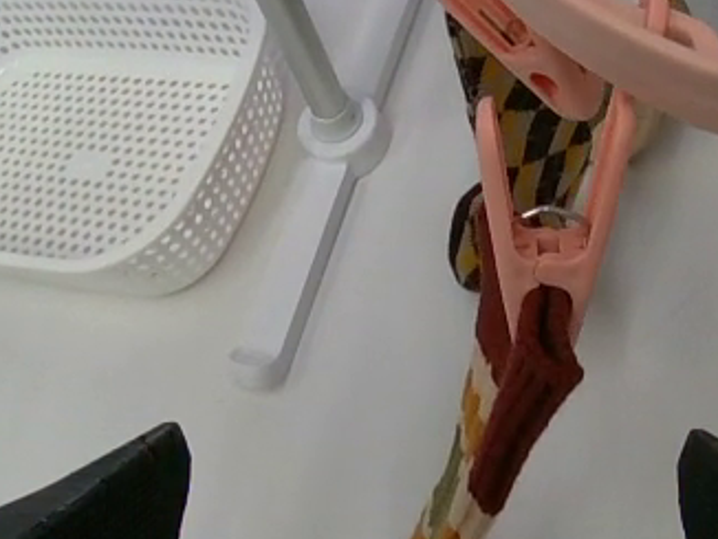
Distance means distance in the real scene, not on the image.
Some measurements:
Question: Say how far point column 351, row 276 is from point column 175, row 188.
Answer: Just about 0.164 metres.

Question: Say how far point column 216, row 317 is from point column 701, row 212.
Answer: Just about 0.311 metres.

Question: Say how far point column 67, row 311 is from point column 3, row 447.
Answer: Just about 0.101 metres.

